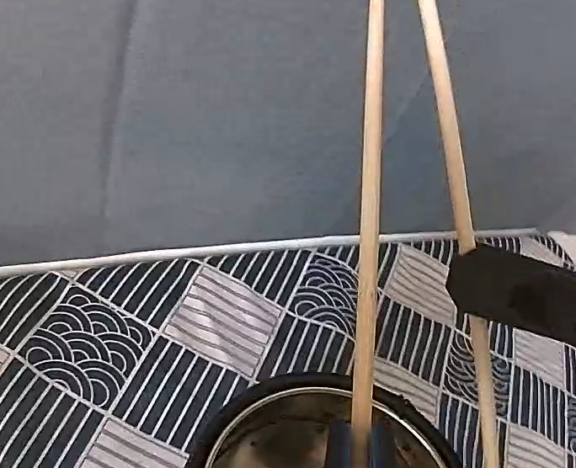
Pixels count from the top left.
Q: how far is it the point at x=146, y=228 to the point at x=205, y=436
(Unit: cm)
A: ~24.4 centimetres
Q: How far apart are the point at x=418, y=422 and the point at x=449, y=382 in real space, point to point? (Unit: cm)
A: ~26.4 centimetres
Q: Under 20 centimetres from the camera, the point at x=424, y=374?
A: No
